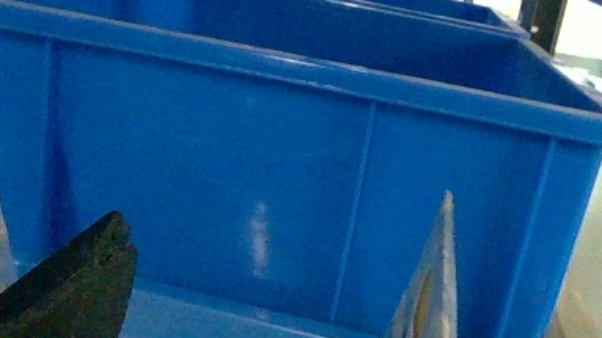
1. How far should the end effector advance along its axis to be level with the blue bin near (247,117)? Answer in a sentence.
Only counting the approach direction, the blue bin near (247,117) is forward of the fingertip plane by 22.2 cm.
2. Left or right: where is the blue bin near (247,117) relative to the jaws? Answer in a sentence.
Relative to the gripper, the blue bin near (247,117) is on the left.
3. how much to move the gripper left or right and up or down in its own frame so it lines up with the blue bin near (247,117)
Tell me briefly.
Go 6.3 cm left and 12.1 cm down.
